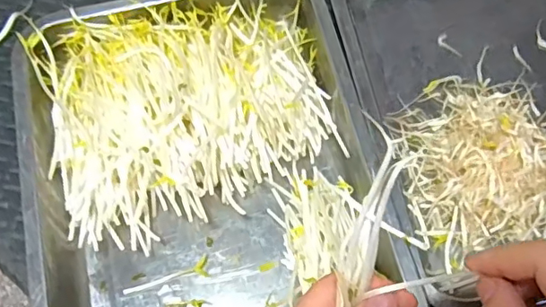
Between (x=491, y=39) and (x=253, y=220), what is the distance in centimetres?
27.8

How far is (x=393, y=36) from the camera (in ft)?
1.65

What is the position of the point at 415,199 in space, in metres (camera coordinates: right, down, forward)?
(0.116, 0.038, 0.430)

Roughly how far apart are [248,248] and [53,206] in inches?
6.01

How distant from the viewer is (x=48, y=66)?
46.5cm

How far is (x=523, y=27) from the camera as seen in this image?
0.50 metres

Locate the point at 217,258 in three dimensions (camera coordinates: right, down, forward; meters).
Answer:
(-0.042, 0.083, 0.419)

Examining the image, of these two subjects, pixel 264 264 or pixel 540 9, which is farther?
pixel 540 9

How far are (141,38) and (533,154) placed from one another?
0.33 metres

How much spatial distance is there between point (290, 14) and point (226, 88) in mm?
114

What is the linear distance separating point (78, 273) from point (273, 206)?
0.15 meters

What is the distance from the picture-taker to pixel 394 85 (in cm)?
48.3

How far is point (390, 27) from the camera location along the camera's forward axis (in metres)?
0.51

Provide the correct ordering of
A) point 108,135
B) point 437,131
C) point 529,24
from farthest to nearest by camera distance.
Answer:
point 529,24
point 437,131
point 108,135

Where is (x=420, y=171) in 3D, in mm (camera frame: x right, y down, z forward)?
(123, 16, 439)

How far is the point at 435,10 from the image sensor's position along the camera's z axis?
51.8 cm

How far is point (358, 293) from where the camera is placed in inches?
10.31

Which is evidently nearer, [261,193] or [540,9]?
[261,193]

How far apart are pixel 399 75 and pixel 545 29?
0.15 metres

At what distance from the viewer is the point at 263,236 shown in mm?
425

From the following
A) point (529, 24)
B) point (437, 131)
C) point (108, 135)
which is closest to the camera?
point (108, 135)

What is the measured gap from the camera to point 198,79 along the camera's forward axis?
427 mm

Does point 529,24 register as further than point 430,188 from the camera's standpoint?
Yes
